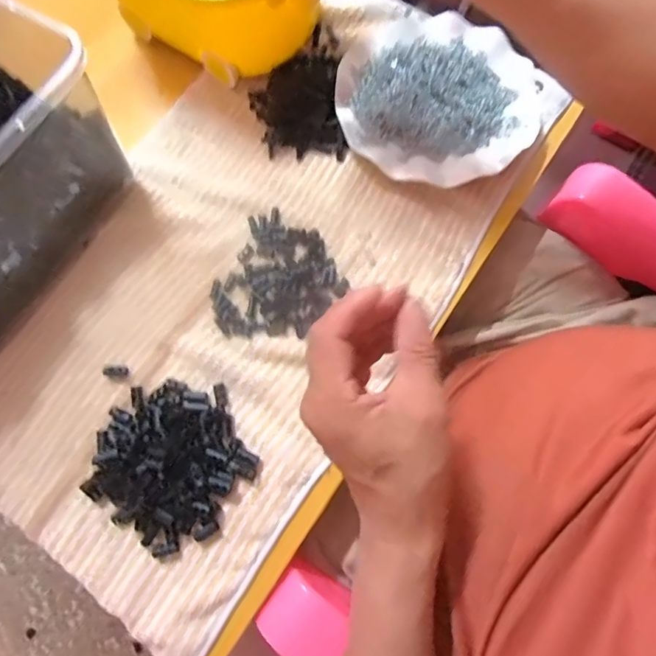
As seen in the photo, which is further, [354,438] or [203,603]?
[203,603]

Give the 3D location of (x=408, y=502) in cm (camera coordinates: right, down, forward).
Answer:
(4.1, 8.8, 23.0)

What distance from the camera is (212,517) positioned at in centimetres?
34.2

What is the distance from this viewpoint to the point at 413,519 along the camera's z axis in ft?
0.760

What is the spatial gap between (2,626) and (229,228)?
0.876 metres

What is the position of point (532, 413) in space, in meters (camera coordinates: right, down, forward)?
(0.129, 0.054, 0.285)

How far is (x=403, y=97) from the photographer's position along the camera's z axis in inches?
16.53

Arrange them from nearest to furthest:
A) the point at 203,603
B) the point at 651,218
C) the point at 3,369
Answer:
the point at 203,603, the point at 3,369, the point at 651,218

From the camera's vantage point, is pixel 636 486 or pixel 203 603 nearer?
pixel 636 486

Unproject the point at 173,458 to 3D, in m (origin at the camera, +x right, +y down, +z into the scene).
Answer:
(-0.116, 0.098, 0.339)

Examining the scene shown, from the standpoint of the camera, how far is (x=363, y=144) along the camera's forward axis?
40.2cm

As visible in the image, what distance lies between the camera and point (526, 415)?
28.6 cm

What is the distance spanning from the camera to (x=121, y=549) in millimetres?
337

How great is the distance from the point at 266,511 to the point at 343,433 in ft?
0.508

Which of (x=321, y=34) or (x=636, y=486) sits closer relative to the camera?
(x=636, y=486)

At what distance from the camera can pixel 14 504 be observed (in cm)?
35.2

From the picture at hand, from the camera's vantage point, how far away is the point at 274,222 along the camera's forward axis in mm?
404

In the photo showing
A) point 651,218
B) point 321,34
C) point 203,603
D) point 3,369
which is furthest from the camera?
point 321,34

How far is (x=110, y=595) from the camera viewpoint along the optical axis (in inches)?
13.17

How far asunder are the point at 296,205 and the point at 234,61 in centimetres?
14.9

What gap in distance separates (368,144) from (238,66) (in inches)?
5.79

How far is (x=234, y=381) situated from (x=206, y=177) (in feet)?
0.650

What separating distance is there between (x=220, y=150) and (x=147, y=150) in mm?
74
